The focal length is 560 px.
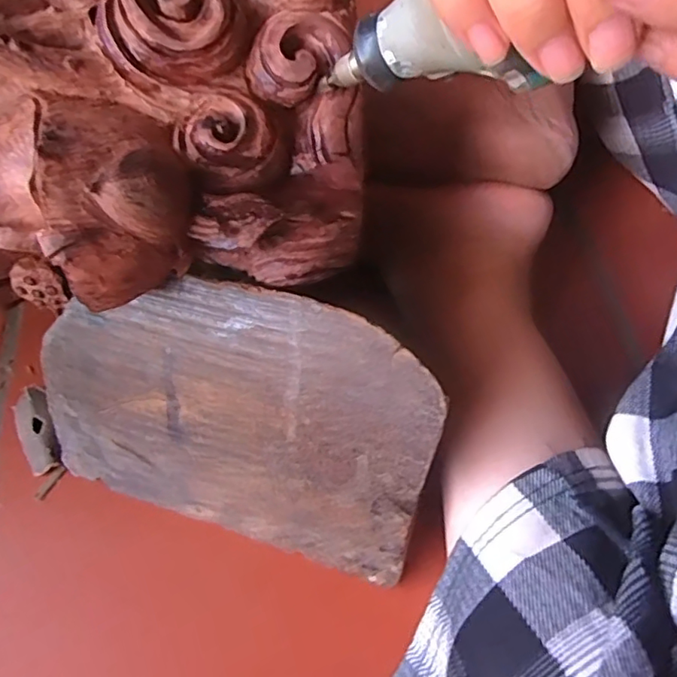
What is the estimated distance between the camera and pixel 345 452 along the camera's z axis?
24.4cm

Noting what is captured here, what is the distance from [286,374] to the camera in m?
0.239

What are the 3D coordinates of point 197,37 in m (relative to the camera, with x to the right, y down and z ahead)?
(-0.050, -0.107, 0.198)

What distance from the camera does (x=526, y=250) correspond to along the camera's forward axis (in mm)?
329

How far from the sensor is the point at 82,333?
0.264 metres

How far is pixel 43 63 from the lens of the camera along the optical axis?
0.616 ft

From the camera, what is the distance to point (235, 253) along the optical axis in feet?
0.700

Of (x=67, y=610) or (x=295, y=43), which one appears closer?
(x=295, y=43)

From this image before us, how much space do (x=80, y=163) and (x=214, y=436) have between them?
0.134 m

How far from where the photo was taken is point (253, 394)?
247 mm

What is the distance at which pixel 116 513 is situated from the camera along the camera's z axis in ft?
1.051

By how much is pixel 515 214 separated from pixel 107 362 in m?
0.243

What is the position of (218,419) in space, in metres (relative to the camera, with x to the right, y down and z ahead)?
(-0.056, 0.037, 0.258)

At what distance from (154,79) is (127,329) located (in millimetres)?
110

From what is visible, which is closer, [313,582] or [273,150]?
[273,150]

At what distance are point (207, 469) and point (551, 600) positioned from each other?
163 millimetres

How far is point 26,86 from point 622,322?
1.178 ft

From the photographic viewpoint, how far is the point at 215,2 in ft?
0.650

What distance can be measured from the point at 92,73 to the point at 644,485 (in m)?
0.268

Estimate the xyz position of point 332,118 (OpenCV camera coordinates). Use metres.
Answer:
(-0.002, -0.086, 0.217)

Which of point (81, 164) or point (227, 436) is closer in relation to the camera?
point (81, 164)

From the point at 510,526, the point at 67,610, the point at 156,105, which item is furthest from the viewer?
the point at 67,610

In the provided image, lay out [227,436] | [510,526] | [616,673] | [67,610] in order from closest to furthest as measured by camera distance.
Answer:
[616,673], [510,526], [227,436], [67,610]
